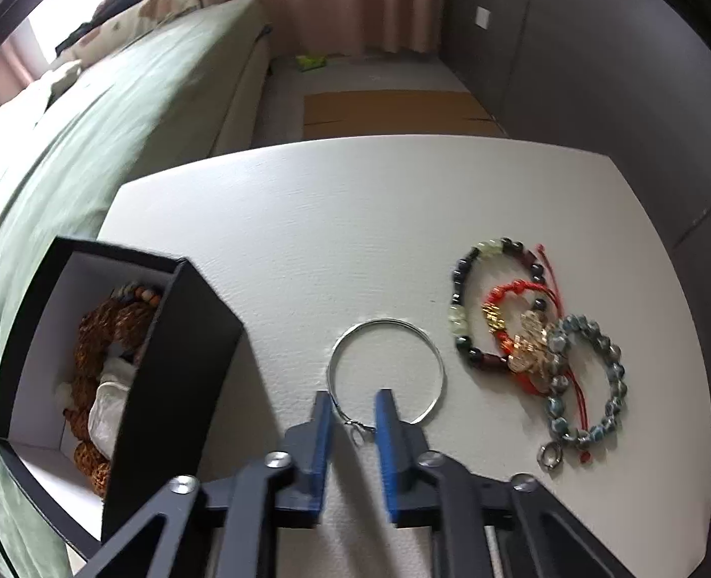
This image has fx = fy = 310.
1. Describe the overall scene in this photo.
A gripper with two blue-tipped fingers reaches over a white tabletop holding a thin silver bangle, a cluster of beaded and red cord bracelets, and an open black box with brown beads inside. A bed with a pale green cover is on the left, and a dark panelled surface is on the right. A flat brown piece lies on the floor beyond the table, near a pinkish curtain.
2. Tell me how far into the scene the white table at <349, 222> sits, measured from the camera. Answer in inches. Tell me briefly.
6.5 inches or so.
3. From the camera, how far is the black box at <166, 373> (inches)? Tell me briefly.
About 3.4 inches.
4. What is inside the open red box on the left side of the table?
The box is black, not red, and it holds brown beads and something white.
